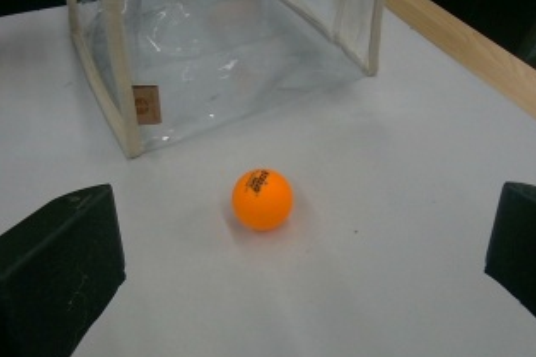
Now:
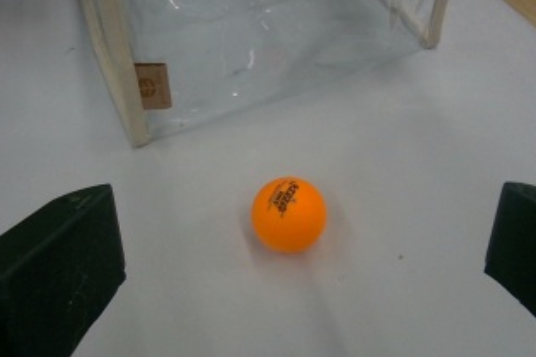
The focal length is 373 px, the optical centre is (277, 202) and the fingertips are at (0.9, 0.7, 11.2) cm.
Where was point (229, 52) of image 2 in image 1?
[207, 82]
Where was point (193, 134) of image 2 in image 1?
[179, 146]
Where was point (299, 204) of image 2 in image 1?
[270, 186]
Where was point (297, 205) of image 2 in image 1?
[269, 187]
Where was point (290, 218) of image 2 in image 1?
[263, 197]
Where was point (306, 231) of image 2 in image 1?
[276, 209]
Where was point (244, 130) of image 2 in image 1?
[222, 141]
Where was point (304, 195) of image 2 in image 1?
[274, 180]
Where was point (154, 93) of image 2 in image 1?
[147, 110]
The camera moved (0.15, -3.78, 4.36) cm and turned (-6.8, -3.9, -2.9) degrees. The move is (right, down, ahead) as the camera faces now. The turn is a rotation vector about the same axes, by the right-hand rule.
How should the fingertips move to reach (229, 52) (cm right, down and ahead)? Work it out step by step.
Same point in image 1: (207, 82)
Lens distortion: small
Corrected for the turn = (207, 82) rotated by (6.8, 3.9, 2.9) degrees = (238, 30)
Disparity in y = 30 - 52 = -22 px
Pixels from centre = 30 - 202 = -172 px
Depth = (focal length * move down - pixels from centre * move ahead) / disparity = (373 * (-3.78) - (-172) * 4.36) / (-22) = (-1409.94 - (-749.92)) / (-22) = -660.02 / (-22) = 30.0 cm
Right of the camera = (x - centre x) * depth / focal length = (229 - 277) * 30.0 / 373 = -3.9 cm
Down from the camera = (y - centre y) * depth / focal length = (52 - 202) * 30.0 / 373 = -12.1 cm
Offset = (right, down, depth) - fingertips = (-3.9, -12.1, 30.0) - (0.9, 0.7, 11.2) = (-4.8, -12.8, 18.8) cm
Between the fingers? no
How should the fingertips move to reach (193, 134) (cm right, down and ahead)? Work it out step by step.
Same point in image 1: (179, 146)
Lens distortion: small
Corrected for the turn = (179, 146) rotated by (6.8, 3.9, 2.9) degrees = (208, 97)
Disparity in y = 97 - 134 = -37 px
Pixels from centre = 97 - 202 = -105 px
Depth = (focal length * move down - pixels from centre * move ahead) / disparity = (373 * (-3.78) - (-105) * 4.36) / (-37) = (-1409.94 - (-457.8)) / (-37) = -952.14 / (-37) = 25.7 cm
Right of the camera = (x - centre x) * depth / focal length = (193 - 277) * 25.7 / 373 = -5.8 cm
Down from the camera = (y - centre y) * depth / focal length = (134 - 202) * 25.7 / 373 = -4.7 cm
Offset = (right, down, depth) - fingertips = (-5.8, -4.7, 25.7) - (0.9, 0.7, 11.2) = (-6.7, -5.4, 14.5) cm
Between the fingers? no
